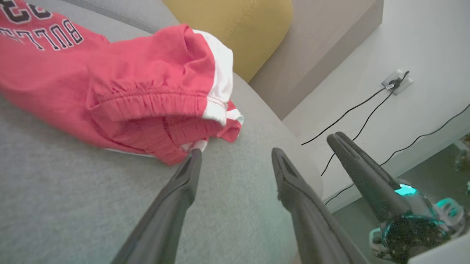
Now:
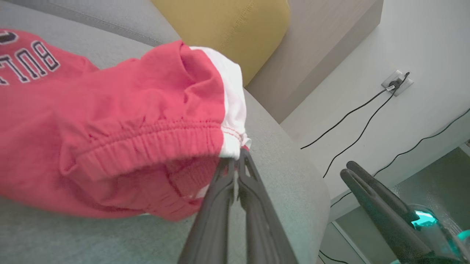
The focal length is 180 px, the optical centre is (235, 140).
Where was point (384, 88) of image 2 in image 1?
[383, 87]
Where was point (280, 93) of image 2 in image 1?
[281, 89]
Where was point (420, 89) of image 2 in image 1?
[419, 88]
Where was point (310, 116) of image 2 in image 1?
[311, 113]
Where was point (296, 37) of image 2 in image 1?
[298, 35]
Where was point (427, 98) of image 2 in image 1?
[426, 96]
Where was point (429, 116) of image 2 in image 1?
[427, 115]
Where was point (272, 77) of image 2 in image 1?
[274, 73]
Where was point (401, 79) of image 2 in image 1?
[401, 78]
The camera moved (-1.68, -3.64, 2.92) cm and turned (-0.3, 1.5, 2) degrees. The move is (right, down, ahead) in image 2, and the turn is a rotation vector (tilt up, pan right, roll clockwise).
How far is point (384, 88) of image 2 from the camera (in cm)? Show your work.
In image 1: (383, 87)
Lens distortion: too large to triangulate
Estimated depth ≈ 72.7 cm
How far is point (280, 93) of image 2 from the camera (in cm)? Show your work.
In image 1: (281, 89)
Lens distortion: small
Without the rotation = (281, 89) rotated by (0.3, -1.5, -2) degrees = (274, 87)
Disparity in x = 274 - 280 = -6 px, too small to triangulate
Estimated depth ≈ 79.2 cm
